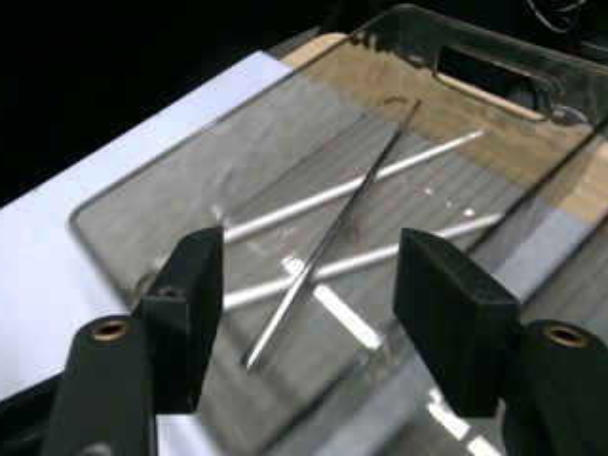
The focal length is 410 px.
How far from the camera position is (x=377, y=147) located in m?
0.311

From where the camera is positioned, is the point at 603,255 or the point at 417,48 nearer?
the point at 603,255

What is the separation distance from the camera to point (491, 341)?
0.240ft

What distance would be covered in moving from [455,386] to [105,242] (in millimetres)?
205

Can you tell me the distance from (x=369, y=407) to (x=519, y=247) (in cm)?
12.7

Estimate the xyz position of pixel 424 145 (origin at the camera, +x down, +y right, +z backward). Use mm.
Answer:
(-60, 87, -307)

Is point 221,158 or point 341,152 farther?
point 341,152

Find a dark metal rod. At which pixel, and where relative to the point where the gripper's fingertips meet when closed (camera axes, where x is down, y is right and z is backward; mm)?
[361,187], offset (-34, 39, -172)

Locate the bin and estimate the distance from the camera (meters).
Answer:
(181, 190), 0.249 meters

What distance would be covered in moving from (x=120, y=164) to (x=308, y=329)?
220mm

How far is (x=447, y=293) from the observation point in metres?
0.081

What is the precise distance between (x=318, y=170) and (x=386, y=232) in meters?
0.073

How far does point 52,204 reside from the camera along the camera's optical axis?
0.319 meters

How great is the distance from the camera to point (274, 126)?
10.69 inches

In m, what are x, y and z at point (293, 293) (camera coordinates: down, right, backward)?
(0.039, -0.007, -0.245)

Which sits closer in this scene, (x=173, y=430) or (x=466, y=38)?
(x=173, y=430)

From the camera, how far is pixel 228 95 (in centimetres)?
37.7

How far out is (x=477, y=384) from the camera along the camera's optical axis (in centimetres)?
7.5

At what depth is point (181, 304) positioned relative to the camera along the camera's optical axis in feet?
0.227
